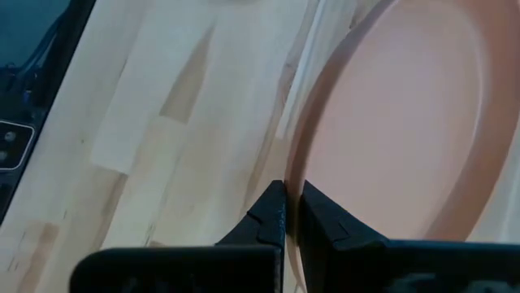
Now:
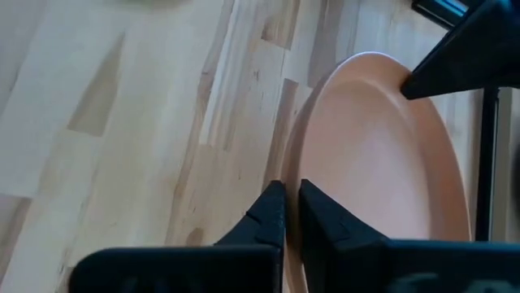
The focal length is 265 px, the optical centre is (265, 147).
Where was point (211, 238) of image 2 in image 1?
hidden
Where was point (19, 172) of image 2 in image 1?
[120, 152]
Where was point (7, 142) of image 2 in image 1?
[113, 124]
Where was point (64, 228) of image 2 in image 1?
[150, 205]
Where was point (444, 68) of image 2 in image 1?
moved
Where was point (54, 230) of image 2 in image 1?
[142, 206]
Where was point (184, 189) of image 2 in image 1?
[258, 182]
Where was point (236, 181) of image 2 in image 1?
hidden
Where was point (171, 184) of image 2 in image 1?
[245, 176]
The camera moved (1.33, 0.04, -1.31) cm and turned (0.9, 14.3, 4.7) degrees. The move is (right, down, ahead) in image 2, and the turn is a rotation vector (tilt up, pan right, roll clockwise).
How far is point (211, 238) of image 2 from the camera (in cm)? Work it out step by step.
In image 1: hidden, so can't triangulate
Depth by eye ≈ 30.0 cm
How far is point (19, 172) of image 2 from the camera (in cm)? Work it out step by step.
In image 1: (120, 152)
Lens distortion: small
With the camera's turn undone = (120, 152) rotated by (-0.9, -14.3, -4.7) degrees = (19, 175)
Parallax in y = 175 - 172 = 3 px, too small to triangulate
Depth by eye ≈ 24.2 cm
